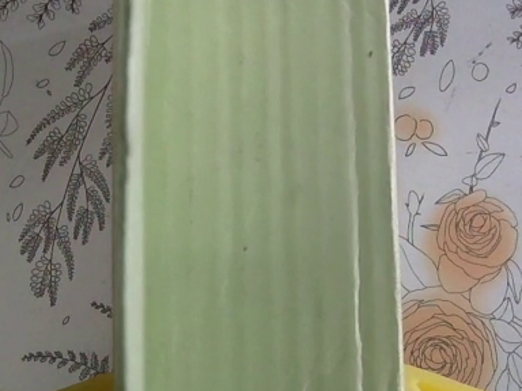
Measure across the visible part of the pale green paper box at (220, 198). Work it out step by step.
True span ≈ 3.7 cm
Edge pixels: (117, 200), (391, 197)
Apparent span = sqrt((391 - 117)^2 + (200 - 197)^2) = 274 px
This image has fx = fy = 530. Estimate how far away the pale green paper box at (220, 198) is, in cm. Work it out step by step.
Distance from the camera = focal length * true span / apparent span = 530 * 3.7 / 274 = 7.2 cm
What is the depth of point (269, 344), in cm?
6.9
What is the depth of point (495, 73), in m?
0.18
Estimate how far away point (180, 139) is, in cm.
7.1
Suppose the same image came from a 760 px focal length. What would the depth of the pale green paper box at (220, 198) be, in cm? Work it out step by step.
Distance from the camera = focal length * true span / apparent span = 760 * 3.7 / 274 = 10.3 cm
